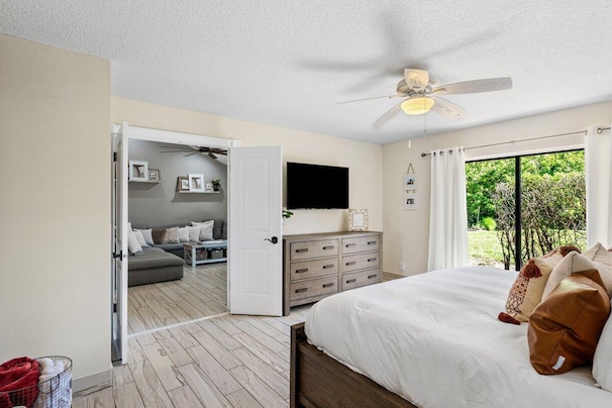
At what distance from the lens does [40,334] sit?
2.06m

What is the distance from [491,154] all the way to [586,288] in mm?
3602

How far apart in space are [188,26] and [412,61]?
1634 millimetres

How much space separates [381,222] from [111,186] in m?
4.43

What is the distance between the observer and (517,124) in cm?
397

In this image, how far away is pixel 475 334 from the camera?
1.43m

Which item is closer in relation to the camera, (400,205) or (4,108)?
(4,108)

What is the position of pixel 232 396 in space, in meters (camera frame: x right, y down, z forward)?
(-0.52, 1.36, 2.15)

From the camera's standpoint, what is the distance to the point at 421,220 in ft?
16.7

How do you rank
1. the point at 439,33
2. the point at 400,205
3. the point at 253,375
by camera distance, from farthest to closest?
the point at 400,205 > the point at 253,375 > the point at 439,33

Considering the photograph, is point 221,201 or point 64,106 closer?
point 64,106

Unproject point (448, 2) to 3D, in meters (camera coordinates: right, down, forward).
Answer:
(0.79, -1.12, 1.67)

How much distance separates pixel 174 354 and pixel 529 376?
8.85 ft

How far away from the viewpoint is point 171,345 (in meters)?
2.94

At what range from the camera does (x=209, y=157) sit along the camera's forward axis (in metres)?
8.14

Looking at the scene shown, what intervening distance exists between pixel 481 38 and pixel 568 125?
2.40 meters

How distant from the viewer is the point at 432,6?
1.71 metres

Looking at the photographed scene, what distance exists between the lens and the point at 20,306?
2.01m

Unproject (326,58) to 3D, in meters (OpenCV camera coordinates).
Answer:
(0.16, -1.12, 2.32)

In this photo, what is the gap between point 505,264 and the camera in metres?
4.35

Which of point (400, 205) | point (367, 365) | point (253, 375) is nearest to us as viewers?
point (367, 365)

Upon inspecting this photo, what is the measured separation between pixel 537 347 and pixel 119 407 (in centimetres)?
244

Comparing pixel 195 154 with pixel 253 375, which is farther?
pixel 195 154
